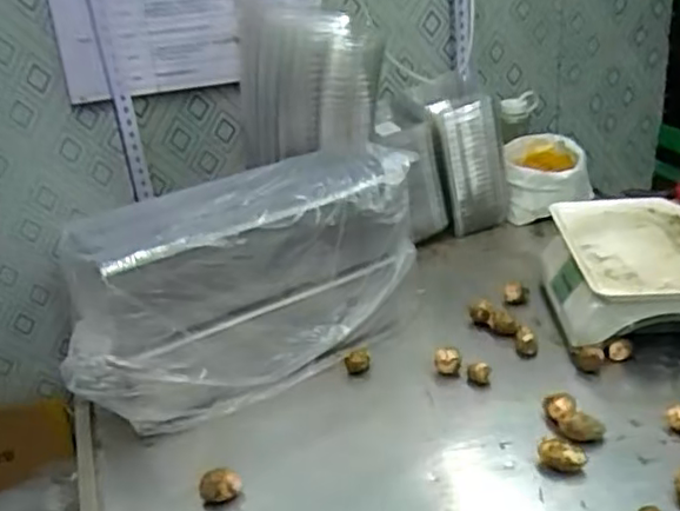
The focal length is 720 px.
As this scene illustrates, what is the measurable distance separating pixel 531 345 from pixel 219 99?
2.428 ft

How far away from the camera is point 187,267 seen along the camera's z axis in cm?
89.6

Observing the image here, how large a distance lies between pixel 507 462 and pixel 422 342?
281 millimetres

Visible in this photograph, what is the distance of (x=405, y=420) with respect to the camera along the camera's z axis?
1.002 meters

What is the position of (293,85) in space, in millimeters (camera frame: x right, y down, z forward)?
(-81, -296, 1261)

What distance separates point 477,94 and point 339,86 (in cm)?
36.0

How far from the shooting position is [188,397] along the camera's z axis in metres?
0.945

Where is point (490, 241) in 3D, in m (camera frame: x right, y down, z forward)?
(0.281, -0.025, 1.358)

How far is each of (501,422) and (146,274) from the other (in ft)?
1.595

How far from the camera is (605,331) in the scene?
99.8 cm

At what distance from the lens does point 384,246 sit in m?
1.057

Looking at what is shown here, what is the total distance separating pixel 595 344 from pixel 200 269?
1.803 ft

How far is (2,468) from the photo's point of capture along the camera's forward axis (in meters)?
1.524

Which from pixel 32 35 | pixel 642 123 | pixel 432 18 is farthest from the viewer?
pixel 642 123

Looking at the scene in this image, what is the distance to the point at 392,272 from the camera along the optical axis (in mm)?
1096

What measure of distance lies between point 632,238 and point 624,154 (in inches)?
29.18

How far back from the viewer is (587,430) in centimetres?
87.3

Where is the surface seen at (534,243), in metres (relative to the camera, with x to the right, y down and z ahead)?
(0.358, -0.023, 1.330)

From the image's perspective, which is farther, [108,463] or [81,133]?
[81,133]

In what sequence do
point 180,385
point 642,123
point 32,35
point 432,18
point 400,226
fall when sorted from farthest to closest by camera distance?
point 642,123 → point 432,18 → point 32,35 → point 400,226 → point 180,385

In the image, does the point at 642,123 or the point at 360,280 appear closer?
the point at 360,280

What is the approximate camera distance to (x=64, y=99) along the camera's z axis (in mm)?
1316

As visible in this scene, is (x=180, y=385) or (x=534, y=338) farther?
(x=534, y=338)
